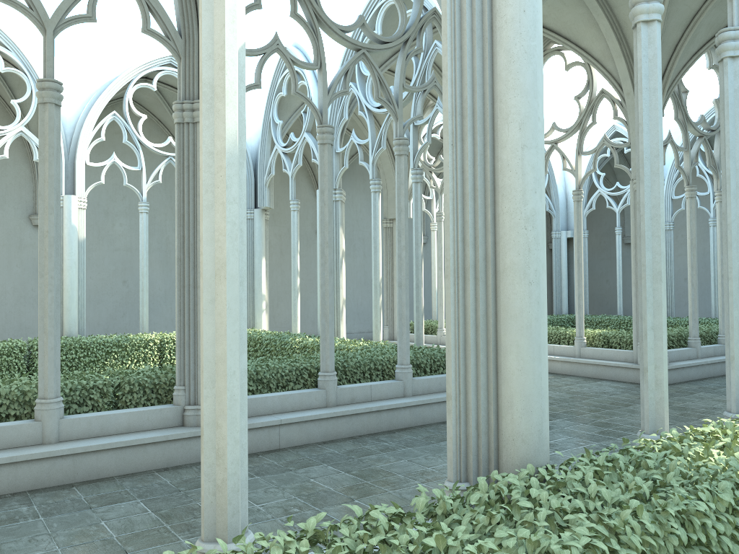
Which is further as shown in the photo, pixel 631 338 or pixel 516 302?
pixel 631 338

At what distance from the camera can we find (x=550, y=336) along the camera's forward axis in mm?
15269

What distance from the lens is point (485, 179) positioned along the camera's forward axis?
11.7 ft

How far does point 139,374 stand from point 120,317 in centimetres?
1238

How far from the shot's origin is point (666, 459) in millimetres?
3602

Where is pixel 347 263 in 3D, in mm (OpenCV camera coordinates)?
(-817, -495, 23747)

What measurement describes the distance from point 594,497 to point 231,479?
1679 mm

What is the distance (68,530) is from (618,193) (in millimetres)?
21641

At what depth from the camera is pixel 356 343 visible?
12.1 m

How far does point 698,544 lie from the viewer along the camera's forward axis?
3.20m

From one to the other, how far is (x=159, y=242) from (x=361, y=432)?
13505 mm

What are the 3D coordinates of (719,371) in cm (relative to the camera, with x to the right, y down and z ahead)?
(744, 200, 1359)

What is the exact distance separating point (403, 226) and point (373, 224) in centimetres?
342

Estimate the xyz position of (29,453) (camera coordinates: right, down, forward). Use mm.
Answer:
(-3223, 1671, 6062)

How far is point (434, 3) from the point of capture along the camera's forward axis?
10.9 m

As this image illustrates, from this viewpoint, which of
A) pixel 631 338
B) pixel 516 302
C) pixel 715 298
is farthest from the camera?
pixel 715 298

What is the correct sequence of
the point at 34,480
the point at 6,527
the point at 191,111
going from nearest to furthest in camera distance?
the point at 6,527
the point at 34,480
the point at 191,111

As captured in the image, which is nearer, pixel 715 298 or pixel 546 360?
pixel 546 360

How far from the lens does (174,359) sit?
580 inches

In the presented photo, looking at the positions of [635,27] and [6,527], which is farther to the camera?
[6,527]

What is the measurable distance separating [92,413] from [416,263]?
6.25 meters

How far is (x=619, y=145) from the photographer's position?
13422mm

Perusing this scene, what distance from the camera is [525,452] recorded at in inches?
135
